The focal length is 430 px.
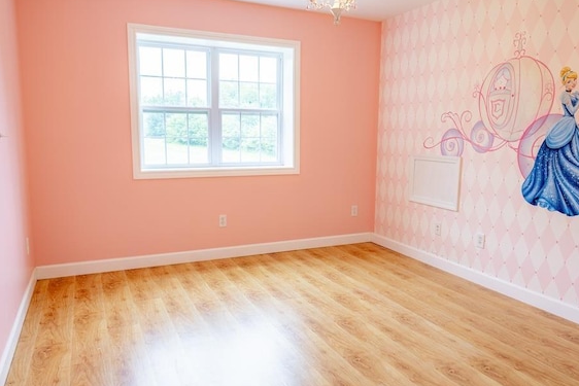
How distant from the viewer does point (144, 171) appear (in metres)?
3.96

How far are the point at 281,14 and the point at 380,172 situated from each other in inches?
78.9

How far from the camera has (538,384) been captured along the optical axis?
86.3 inches

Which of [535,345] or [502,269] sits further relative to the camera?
[502,269]

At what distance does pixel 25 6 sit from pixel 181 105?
143cm

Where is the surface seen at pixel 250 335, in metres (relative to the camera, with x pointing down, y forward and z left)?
(0.90, 2.72, 0.25)

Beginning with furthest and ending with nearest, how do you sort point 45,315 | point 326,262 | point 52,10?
point 326,262
point 52,10
point 45,315

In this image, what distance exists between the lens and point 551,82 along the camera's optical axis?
3.01 m

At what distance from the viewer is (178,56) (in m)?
4.14

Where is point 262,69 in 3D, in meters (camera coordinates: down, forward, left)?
(-1.29, 4.51, 0.29)

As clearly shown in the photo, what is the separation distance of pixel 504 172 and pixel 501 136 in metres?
0.29

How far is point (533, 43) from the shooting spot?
3.13 meters

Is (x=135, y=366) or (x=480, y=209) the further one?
(x=480, y=209)

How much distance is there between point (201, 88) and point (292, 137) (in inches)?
41.1

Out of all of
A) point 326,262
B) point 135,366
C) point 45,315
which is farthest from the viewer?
point 326,262

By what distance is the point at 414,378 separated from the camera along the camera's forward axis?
224 centimetres

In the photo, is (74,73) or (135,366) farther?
(74,73)

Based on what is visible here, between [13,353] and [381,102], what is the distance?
404cm

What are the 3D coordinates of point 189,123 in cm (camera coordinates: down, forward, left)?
(-69, 423, 99)

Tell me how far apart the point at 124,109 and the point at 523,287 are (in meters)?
3.61

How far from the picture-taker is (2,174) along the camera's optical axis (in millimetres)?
2563

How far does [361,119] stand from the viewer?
4841 millimetres

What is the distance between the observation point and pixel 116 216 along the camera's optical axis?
3888 mm
